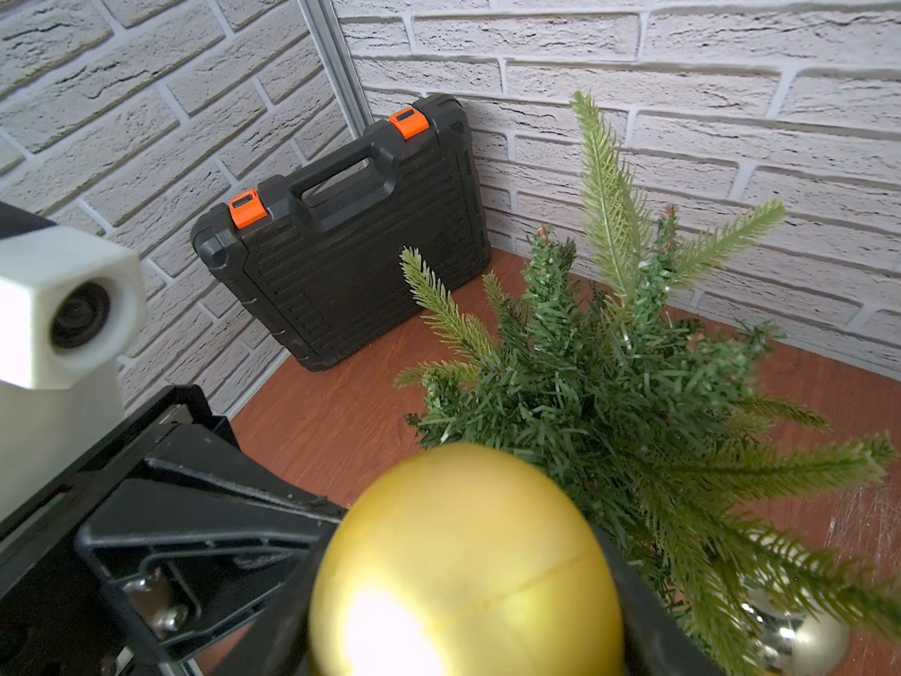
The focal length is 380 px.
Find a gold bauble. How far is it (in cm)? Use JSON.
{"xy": [465, 581], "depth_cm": 6.5}
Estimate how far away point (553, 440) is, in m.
0.150
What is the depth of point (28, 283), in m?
0.080
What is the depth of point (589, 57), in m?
0.432
